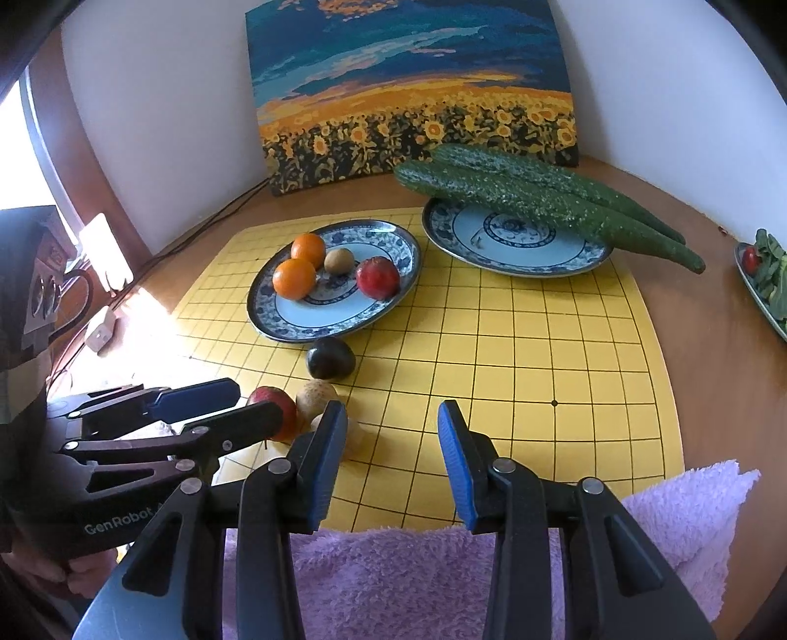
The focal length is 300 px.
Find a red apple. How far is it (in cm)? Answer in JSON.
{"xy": [375, 274], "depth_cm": 19.7}
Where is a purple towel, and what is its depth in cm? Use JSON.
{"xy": [383, 583], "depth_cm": 8.8}
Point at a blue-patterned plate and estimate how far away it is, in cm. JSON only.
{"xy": [334, 307], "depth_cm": 22.1}
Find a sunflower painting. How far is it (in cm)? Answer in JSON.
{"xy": [359, 85], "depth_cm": 33.0}
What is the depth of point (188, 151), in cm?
38.8
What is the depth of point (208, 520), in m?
0.056
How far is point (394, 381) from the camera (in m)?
0.176
